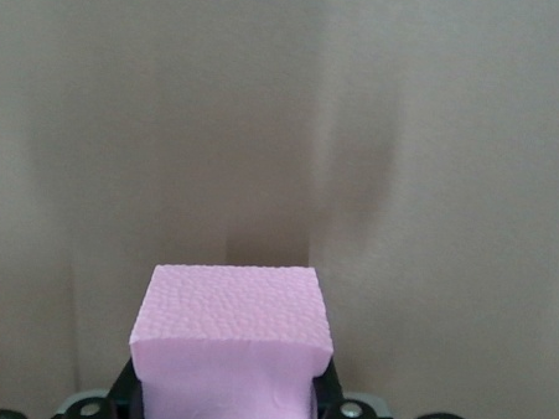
In this image, which is closer: the spot at <201, 57> or the pink block at <229, 361>?
The pink block at <229, 361> is in front.

Estimate the distance that separates the spot at <66, 117> and the pink block at <229, 361>.
Close to 4.8 inches.

What is the distance between the camera and the spot at <429, 79>?
It's roughly 7.1 inches from the lens.

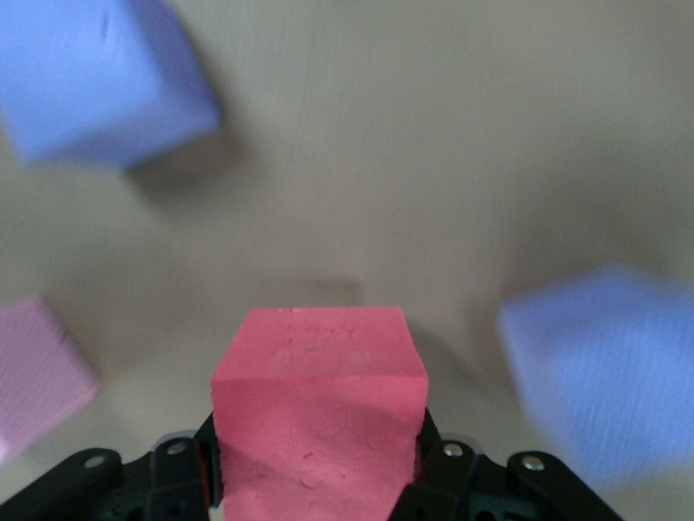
In this image, which is closer: the red block at <321, 414> or the spot at <144, 50>?
The red block at <321, 414> is in front.

Estimate the distance that separates the spot at <119, 318> and the red block at <321, 414>.
Close to 6.1 inches.

What is the distance between the camera and the spot at <594, 226>?
It's roughly 8.0 inches from the lens.

